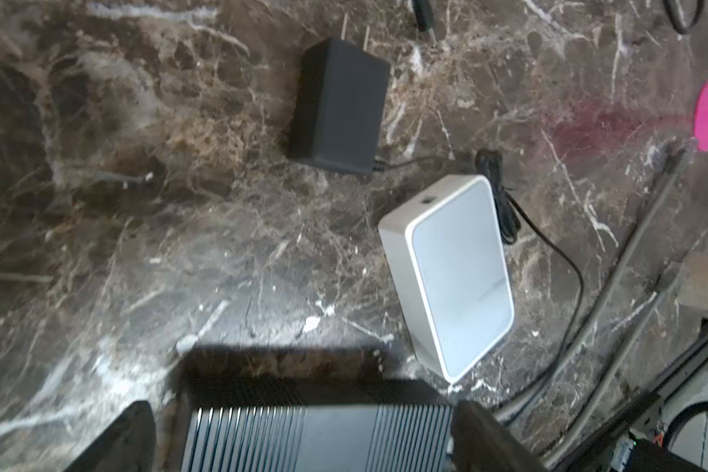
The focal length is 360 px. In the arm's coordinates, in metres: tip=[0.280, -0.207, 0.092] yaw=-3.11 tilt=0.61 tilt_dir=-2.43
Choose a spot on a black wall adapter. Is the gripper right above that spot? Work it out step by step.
Black wall adapter: at (336, 108)
Going straight down, the gripper lands at: (215, 321)
Gap right in the image: about 0.046 m
Gap up in the image: about 0.089 m
Image right, in the arm's axes = (cos(yaw), sin(yaw)) = (cos(-3.11), sin(-3.11)) = (-1.000, -0.032)
Image up, in the arm's axes = (-sin(yaw), cos(yaw)) = (0.032, -1.000)
Move = gap right * image right + gap up * image up = 0.046 * (-1.000, -0.032) + 0.089 * (0.032, -1.000) = (-0.043, -0.090) m
Goal = tip + move = (0.280, -0.207) + (-0.043, -0.090) = (0.237, -0.297) m
Distance to move = sqrt((-0.043)^2 + (-0.090)^2) = 0.100 m
Lined up (within 0.02 m)? 0.100 >= 0.02, so no
